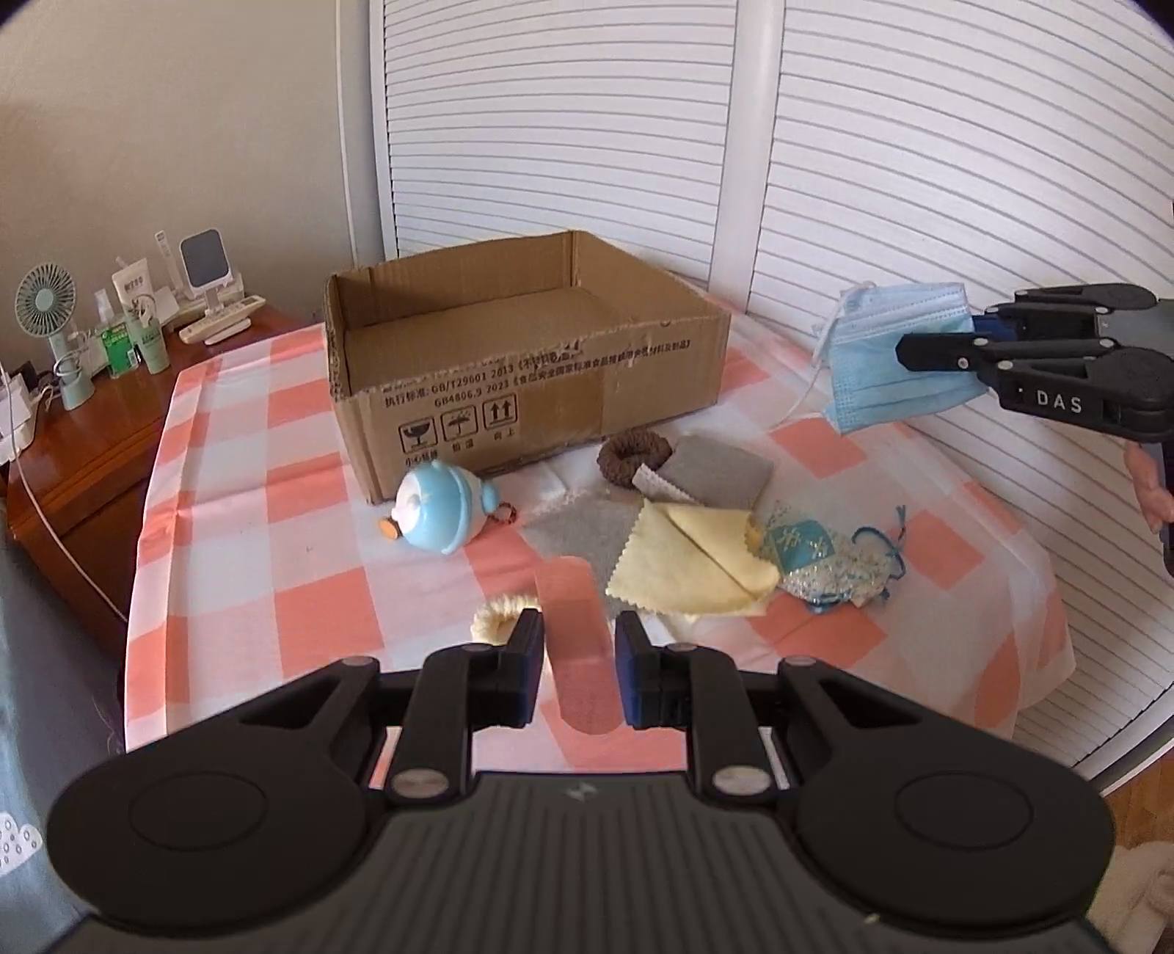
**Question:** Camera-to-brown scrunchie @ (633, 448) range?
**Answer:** Looks like 34.9 cm.

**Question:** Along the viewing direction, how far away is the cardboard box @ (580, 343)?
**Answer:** The camera is 30.4 cm from the cardboard box @ (580, 343).

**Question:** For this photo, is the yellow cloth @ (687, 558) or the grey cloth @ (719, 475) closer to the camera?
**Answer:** That's the yellow cloth.

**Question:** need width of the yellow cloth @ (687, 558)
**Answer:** I'd say 7.4 cm.

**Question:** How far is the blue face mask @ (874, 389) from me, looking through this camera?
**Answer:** It's 25.0 cm away.

